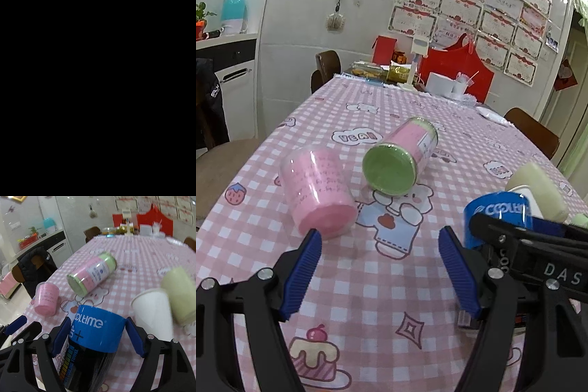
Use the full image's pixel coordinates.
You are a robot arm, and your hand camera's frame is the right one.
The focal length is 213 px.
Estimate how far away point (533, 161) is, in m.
0.529
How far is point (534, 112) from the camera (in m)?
1.281
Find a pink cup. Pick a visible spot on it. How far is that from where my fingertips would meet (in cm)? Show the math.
Where the fingertips would meet: pixel (378, 231), depth ≈ 13.1 cm
Pink cup: pixel (317, 189), depth ≈ 16.4 cm
Forward = object depth - fingertip depth = 16.4 - 13.1 = 3.3 cm
Right of the fingertips ≈ -4.8 cm
Down from the fingertips ≈ -2.4 cm
Straight-line distance = √(forward² + right² + down²) = √(3.3² + (-4.8)² + (-2.4)²) = 6.3 cm
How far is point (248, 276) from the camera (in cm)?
13.5
